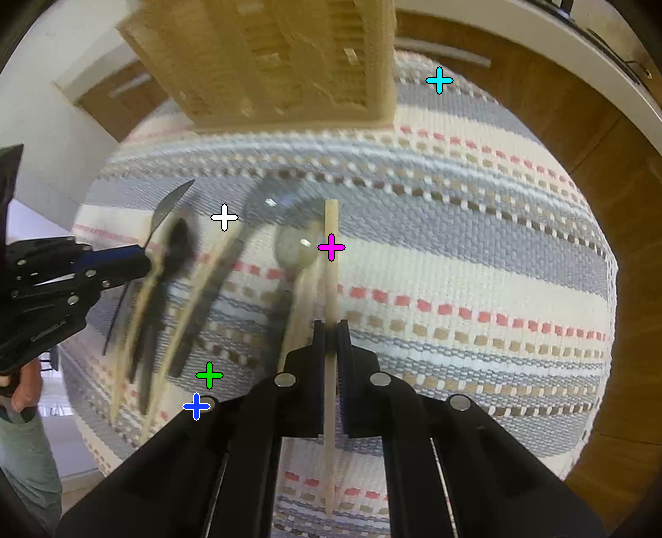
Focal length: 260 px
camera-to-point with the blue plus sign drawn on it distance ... 6.2 cm.
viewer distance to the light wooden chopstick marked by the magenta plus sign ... 15.4 cm.
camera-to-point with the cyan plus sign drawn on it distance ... 18.2 cm.
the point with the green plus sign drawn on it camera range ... 14.8 cm.
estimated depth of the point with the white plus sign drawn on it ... 17.4 cm.
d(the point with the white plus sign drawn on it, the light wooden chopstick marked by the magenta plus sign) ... 8.4 cm.
